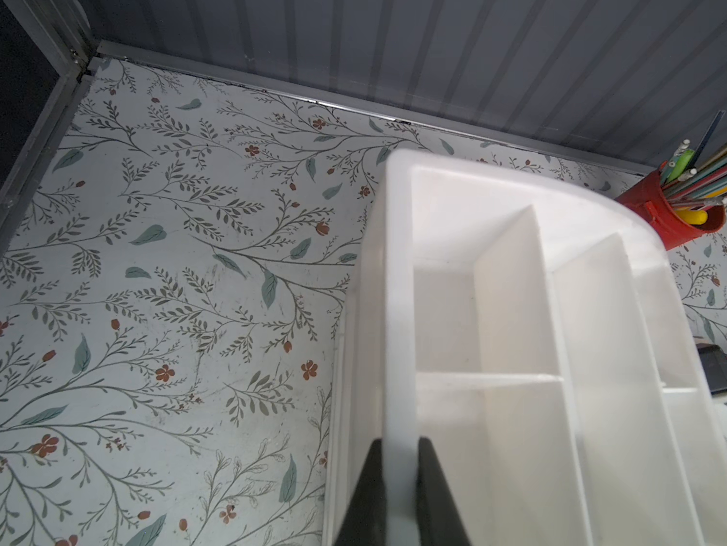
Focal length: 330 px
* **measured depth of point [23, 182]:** 38.0 cm
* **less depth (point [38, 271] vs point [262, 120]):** point [38, 271]
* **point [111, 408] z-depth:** 31.1 cm
